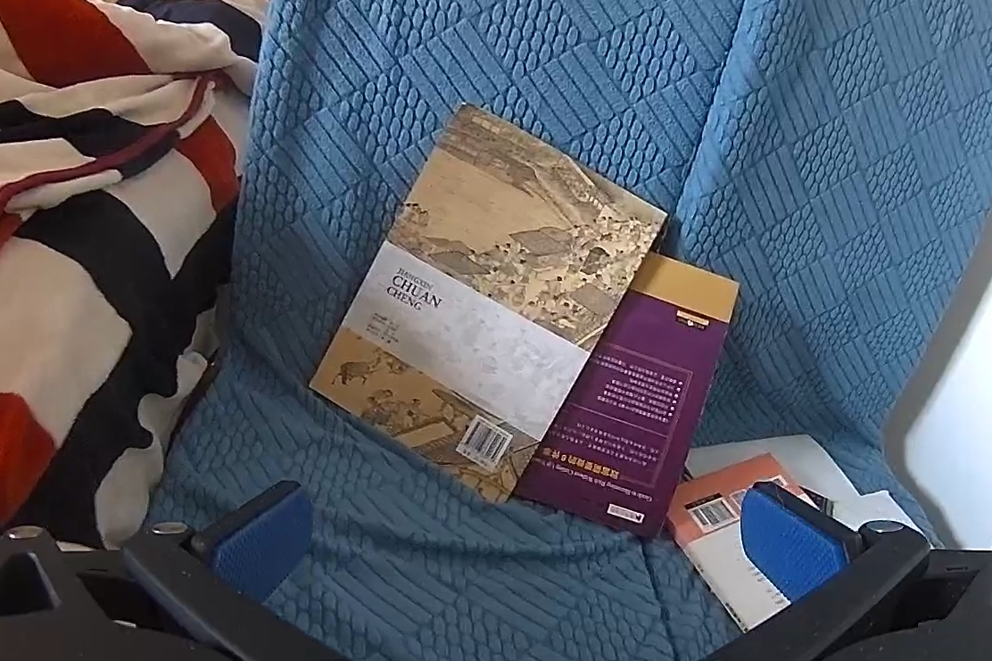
1. Is the width of the purple book located at (641, 406) under 2.8 inches?
a) No
b) Yes
a) No
2. If the camera stays put, does the orange-and-white book located at (722, 522) need to go right or left to end up horizontally centred?
a) left
b) right
a) left
3. As seen in the frame, should the purple book located at (641, 406) be carried up or down to reach the orange-and-white book located at (722, 522)?
a) down
b) up
a) down
